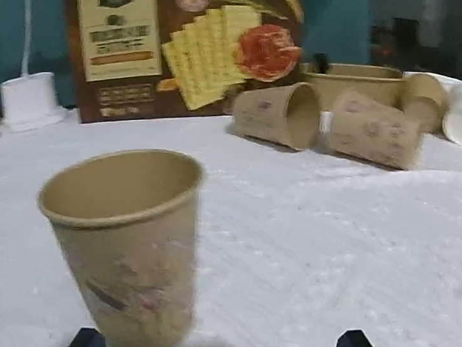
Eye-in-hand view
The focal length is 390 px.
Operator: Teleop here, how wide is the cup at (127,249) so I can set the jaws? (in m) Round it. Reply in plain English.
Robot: The cup at (127,249) has a width of 0.06 m.
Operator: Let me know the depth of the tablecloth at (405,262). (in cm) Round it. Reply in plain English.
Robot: The tablecloth at (405,262) lies at roughly 24 cm from the camera.
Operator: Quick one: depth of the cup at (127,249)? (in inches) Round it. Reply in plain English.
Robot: The cup at (127,249) appears at a camera distance of 6 in.
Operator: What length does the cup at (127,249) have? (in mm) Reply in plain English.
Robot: From one end to the other, the cup at (127,249) is roughly 100 mm.
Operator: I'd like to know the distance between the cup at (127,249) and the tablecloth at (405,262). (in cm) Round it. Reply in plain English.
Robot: Straight-line distance, the cup at (127,249) to the tablecloth at (405,262): 19 cm.
